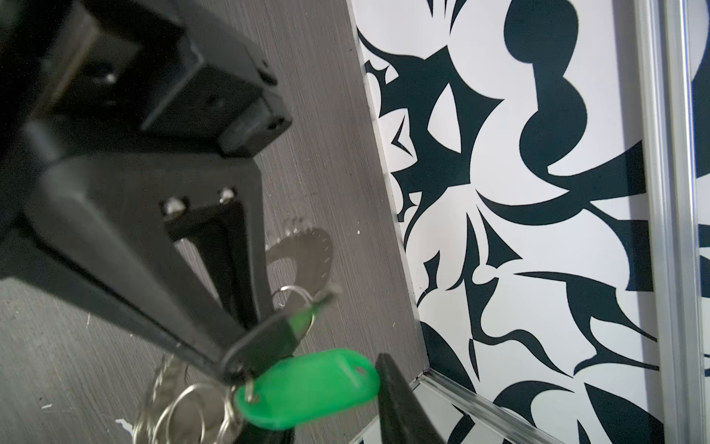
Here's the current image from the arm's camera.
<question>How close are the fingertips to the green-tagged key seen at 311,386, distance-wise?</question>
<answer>From the end effector fingertips to the green-tagged key seen at 311,386 it is 1.4 cm.</answer>
